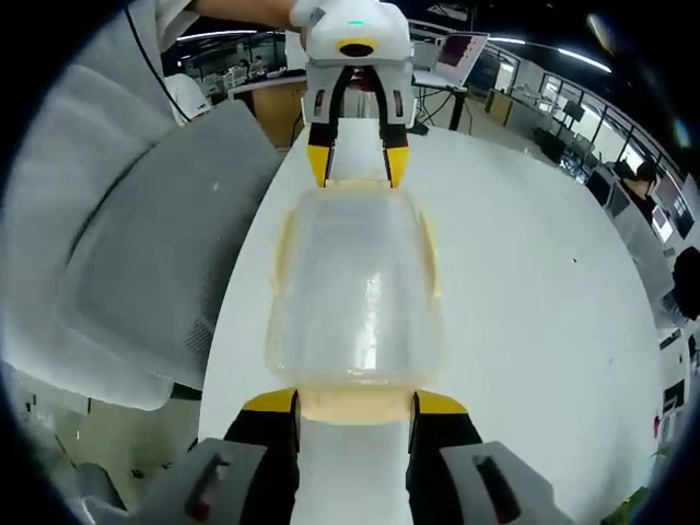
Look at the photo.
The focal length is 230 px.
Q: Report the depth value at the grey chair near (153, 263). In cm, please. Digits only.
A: 17.6
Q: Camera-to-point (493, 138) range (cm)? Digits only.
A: 257.3
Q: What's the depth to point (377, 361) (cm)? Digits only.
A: 19.0
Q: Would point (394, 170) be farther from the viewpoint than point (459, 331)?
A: no
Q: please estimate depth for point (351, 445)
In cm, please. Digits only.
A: 16.8
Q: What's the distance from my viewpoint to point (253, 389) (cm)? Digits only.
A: 19.1
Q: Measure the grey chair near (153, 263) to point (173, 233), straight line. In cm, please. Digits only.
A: 4.7
